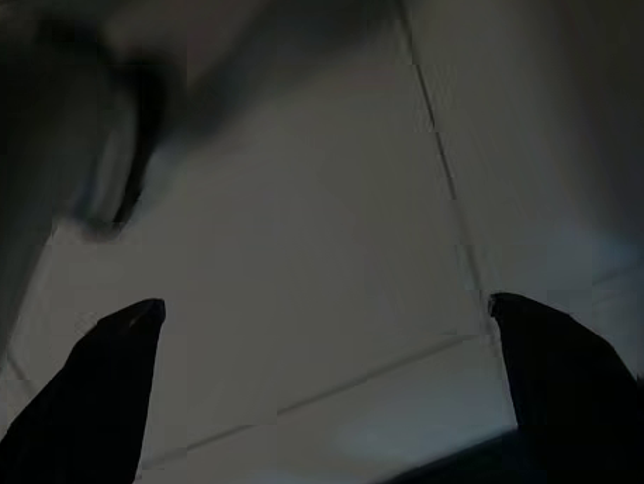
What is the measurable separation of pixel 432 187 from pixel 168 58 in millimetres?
297

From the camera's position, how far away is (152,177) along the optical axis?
55.4 centimetres

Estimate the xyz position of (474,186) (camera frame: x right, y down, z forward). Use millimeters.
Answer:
(159, -59, 611)

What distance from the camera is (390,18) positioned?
529 mm

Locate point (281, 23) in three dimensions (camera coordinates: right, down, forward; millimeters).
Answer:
(-38, -205, 523)

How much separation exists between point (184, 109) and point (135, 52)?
0.07 metres

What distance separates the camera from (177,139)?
0.55 metres

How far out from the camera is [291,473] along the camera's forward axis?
724mm

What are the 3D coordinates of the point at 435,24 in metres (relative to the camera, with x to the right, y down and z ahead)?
(0.106, -0.204, 0.534)

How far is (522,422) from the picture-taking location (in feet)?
0.32

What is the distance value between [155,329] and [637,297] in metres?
0.82

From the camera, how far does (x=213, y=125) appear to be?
0.55m

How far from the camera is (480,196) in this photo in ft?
2.03

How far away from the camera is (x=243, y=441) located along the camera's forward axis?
698 millimetres

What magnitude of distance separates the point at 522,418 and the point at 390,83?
49.0 centimetres

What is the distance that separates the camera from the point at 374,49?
537 millimetres
